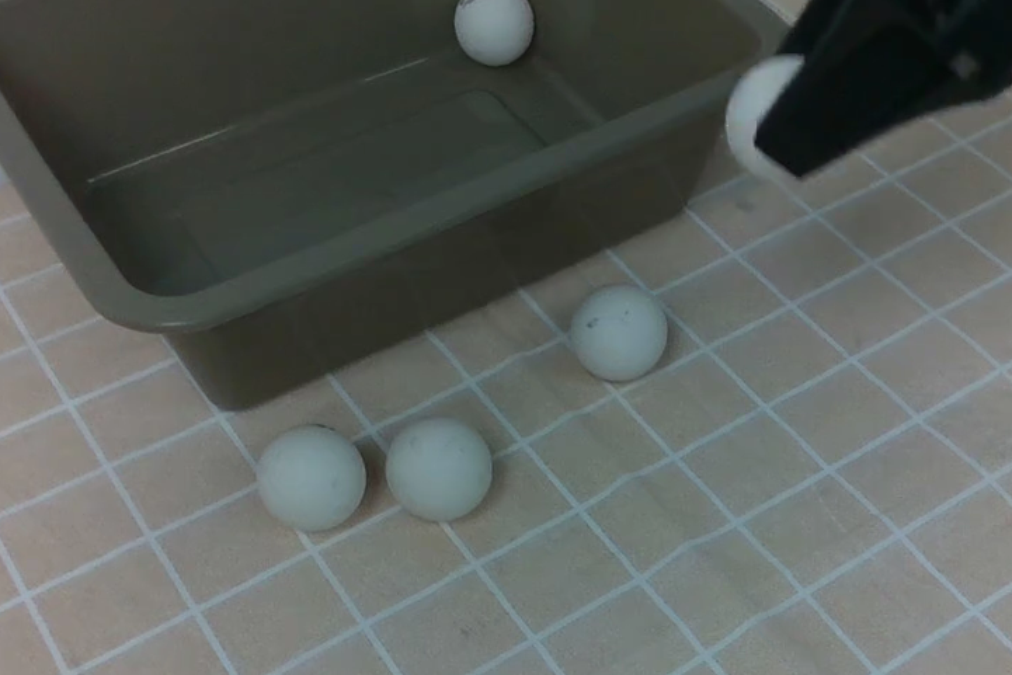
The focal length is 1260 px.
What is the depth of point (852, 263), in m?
0.578
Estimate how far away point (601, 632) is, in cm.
45.9
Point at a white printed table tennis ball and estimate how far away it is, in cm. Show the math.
Location: (310, 463)
Endpoints: (263, 451), (357, 505)
Span in pixels = sqrt((357 - 263)^2 + (505 - 451)^2) = 108 px
Actual span: about 3.9 cm
Depth = focal length * actual span / span in pixels = 1260 * 3.9 / 108 = 45.5 cm
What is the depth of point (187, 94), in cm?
60.0
